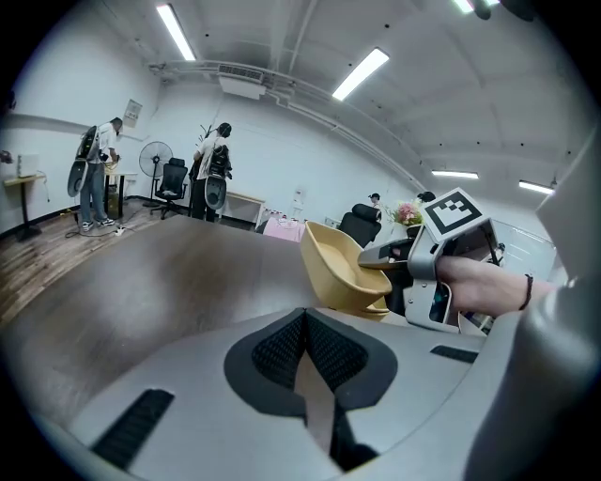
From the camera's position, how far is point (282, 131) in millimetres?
2682

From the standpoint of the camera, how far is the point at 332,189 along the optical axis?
3326mm

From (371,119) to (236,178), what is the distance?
10.042 feet

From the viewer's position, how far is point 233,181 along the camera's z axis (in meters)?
2.771

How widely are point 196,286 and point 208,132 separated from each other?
265.3 centimetres

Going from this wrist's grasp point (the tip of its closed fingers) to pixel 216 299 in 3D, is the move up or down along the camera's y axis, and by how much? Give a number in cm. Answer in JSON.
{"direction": "down", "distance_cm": 4.8}

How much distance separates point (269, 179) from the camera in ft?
9.646

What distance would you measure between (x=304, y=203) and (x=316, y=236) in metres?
3.085

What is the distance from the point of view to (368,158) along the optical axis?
3311 mm

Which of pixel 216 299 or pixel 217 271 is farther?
pixel 217 271

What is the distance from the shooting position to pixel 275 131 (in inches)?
104.09

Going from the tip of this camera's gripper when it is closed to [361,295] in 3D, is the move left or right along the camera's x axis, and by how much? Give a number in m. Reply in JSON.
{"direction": "right", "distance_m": 0.058}

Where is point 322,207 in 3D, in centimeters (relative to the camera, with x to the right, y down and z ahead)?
(51.7, -78.4, 337.9)

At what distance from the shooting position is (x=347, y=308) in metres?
0.160

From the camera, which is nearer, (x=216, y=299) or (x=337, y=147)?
(x=216, y=299)

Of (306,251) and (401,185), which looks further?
(401,185)

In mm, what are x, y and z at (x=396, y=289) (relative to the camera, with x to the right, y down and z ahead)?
(129, 68, 165)

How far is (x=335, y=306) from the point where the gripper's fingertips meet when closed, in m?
0.069

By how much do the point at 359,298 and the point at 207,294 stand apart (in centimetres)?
23.9

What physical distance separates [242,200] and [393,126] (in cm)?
424.3

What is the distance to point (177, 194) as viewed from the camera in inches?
81.35

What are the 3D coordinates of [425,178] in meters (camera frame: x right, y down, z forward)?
(4.263, -2.071, 3.719)

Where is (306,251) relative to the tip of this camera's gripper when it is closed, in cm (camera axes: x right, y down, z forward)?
(0.0, -3.6, 10.0)

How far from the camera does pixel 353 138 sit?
2.697 meters

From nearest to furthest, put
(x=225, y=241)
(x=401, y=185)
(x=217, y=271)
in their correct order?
(x=217, y=271), (x=225, y=241), (x=401, y=185)

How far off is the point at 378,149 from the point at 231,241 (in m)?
3.788

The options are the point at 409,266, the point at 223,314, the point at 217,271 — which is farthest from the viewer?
the point at 217,271
